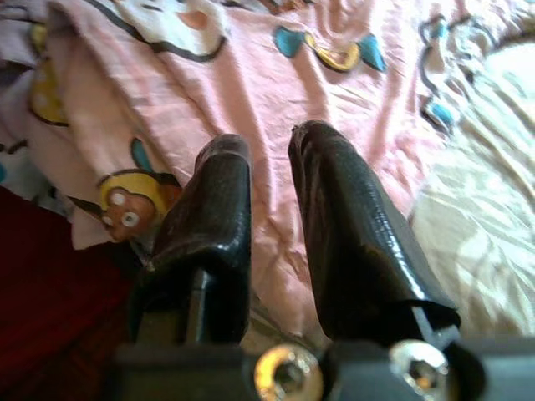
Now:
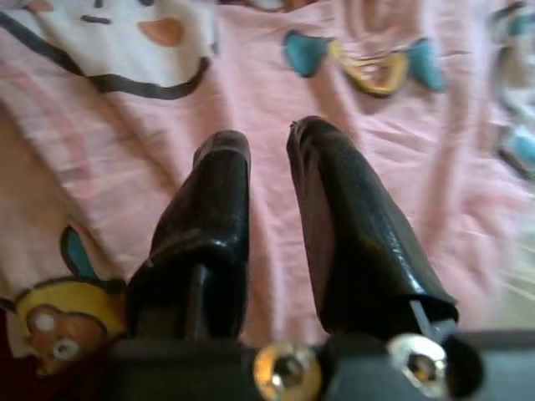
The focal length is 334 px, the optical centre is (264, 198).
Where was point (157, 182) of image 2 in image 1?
[193, 112]
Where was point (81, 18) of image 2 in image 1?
[143, 6]
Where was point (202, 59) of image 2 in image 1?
[222, 37]
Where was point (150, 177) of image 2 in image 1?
[188, 108]
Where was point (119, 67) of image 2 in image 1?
[168, 37]
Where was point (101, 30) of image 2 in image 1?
[156, 14]
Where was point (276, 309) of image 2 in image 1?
[271, 195]
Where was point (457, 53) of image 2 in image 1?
[395, 47]
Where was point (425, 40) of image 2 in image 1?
[373, 37]
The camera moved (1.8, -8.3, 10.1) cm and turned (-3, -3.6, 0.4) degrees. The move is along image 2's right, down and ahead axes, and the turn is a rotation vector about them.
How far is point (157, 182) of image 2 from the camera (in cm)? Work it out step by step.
Same point in image 1: (193, 112)
Lens distortion: small
Corrected for the turn = (193, 112) rotated by (3, 3.6, -0.4) degrees = (213, 95)
Disparity in y = 95 - 182 = -87 px
Pixels from centre = 95 - 198 = -103 px
Depth = (focal length * move down - pixels from centre * move ahead) / disparity = (334 * (-8.3) - (-103) * 10.1) / (-87) = (-2772.2 - (-1040.3)) / (-87) = -1731.9 / (-87) = 19.9 cm
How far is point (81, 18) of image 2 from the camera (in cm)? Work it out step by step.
Same point in image 1: (143, 6)
Lens distortion: small
Corrected for the turn = (143, 6) rotated by (3, 3.6, -0.4) degrees = (161, -13)
Disparity in x = 161 - 81 = 80 px
Pixels from centre = 161 - 264 = -103 px
Depth = (focal length * move right - pixels from centre * move ahead) / disparity = (334 * 1.8 - (-103) * 10.1) / 80 = (601.2 - (-1040.3)) / 80 = 1641.5 / 80 = 20.5 cm
